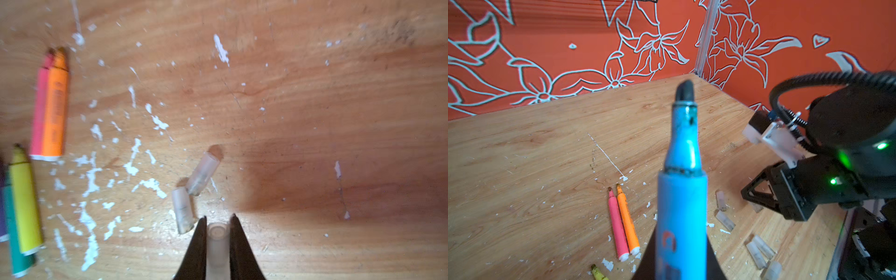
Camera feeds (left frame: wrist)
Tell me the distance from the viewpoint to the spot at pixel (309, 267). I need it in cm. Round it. 13 cm.
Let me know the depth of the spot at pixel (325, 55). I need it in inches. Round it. 5 in.
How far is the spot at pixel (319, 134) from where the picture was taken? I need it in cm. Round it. 13 cm.
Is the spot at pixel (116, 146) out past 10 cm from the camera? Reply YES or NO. YES.
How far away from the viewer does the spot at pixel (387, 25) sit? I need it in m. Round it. 0.12 m.
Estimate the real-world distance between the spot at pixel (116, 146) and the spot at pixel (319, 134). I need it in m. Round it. 0.20 m.
